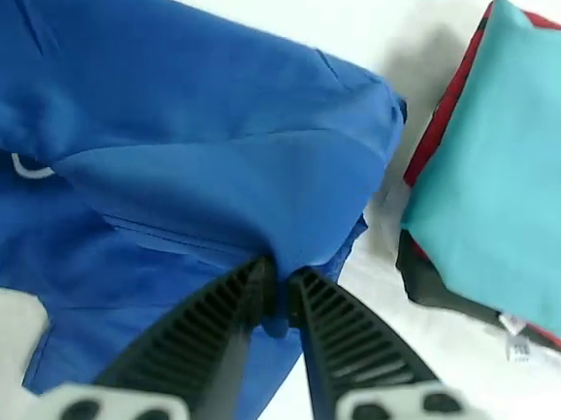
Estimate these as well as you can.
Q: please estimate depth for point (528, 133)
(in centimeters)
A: 19.0 centimeters.
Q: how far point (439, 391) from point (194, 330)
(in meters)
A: 0.052 meters.
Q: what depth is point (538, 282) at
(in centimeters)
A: 19.3 centimeters.
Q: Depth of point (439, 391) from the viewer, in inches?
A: 3.0 inches.
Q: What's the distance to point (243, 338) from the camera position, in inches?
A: 4.4 inches.
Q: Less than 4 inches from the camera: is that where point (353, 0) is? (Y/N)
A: N.
